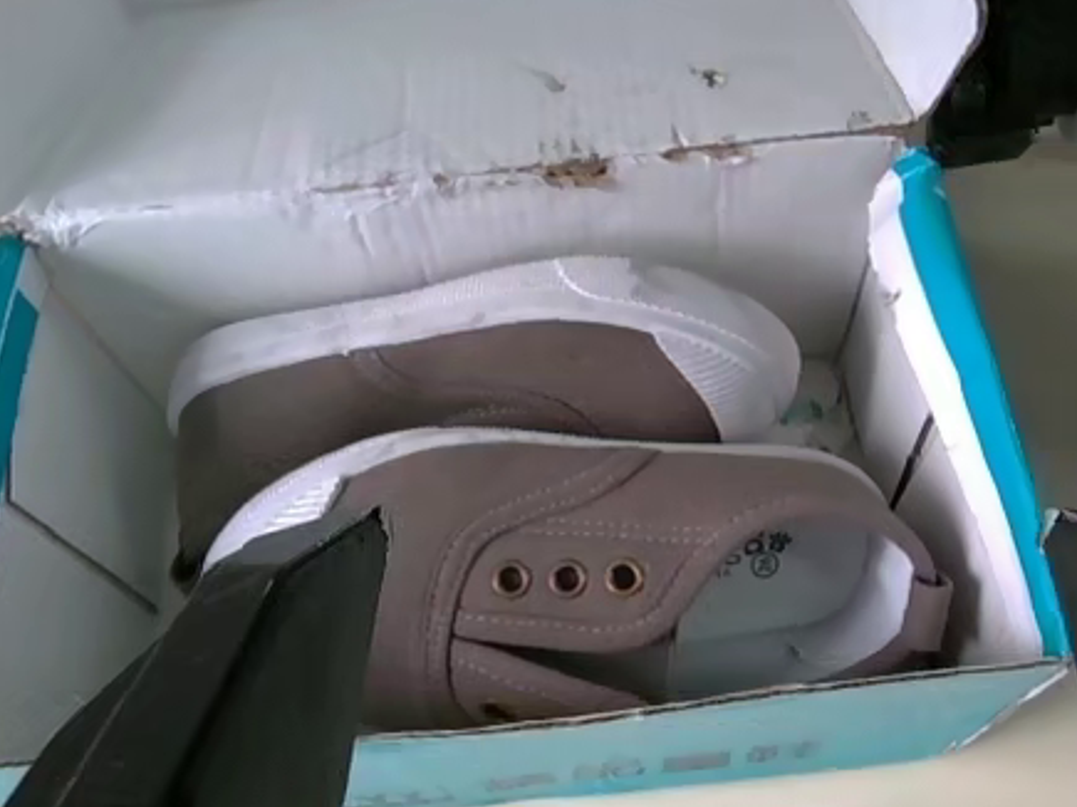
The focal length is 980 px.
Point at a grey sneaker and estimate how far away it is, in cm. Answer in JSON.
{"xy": [580, 345], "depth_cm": 21.9}
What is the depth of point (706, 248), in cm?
24.3
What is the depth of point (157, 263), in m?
0.236
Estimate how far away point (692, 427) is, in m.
0.221
